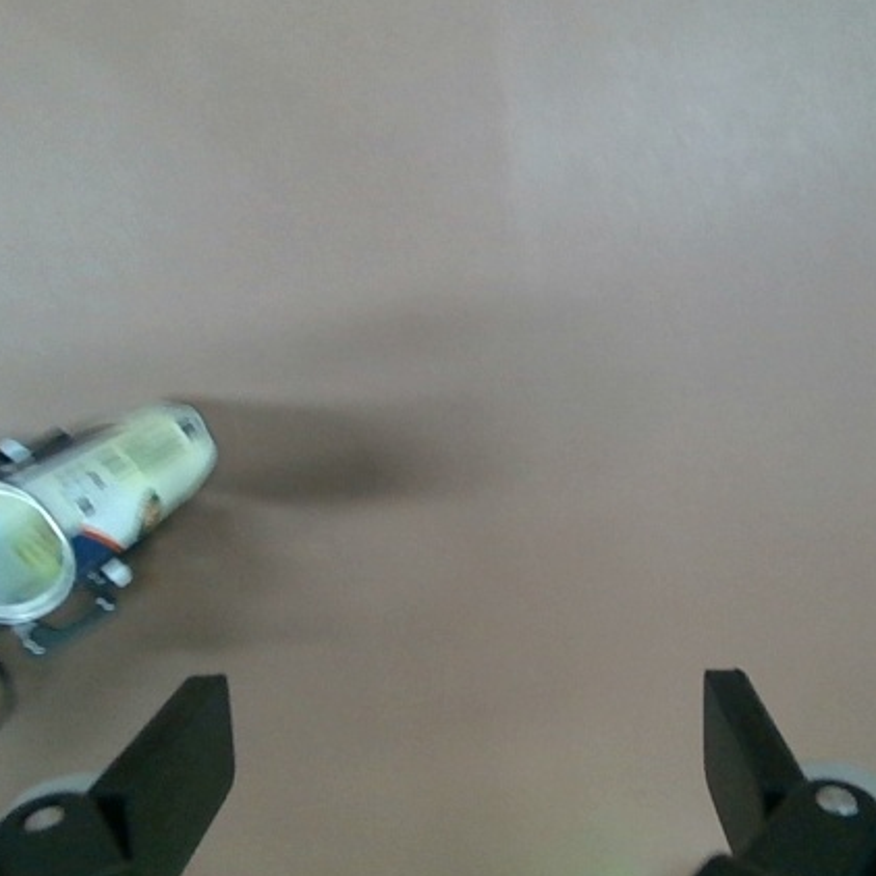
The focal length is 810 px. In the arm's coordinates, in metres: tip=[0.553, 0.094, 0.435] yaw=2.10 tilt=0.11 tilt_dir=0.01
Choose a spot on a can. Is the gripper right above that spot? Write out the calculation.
Can: pixel (11, 540)
Spot straight below the gripper: (533, 349)
Error right in the picture ~ -0.294 m
Error up in the picture ~ -0.081 m
Picture right, in the arm's axes = (cos(yaw), sin(yaw)) = (cos(2.10), sin(2.10)) = (-0.505, 0.863)
Picture up, in the arm's axes = (-sin(yaw), cos(yaw)) = (-0.863, -0.505)
Move = error right * picture right + error up * picture up = -0.294 * (-0.505, 0.863) + (-0.081) * (-0.863, -0.505) = (0.218, -0.213) m
New position = tip + move = (0.553, 0.094) + (0.218, -0.213) = (0.771, -0.119) m
Length of the move = sqrt(0.218**2 + (-0.213)**2) = 0.305 m
Lined up (within 0.02 m)? 0.305 >= 0.02, so no
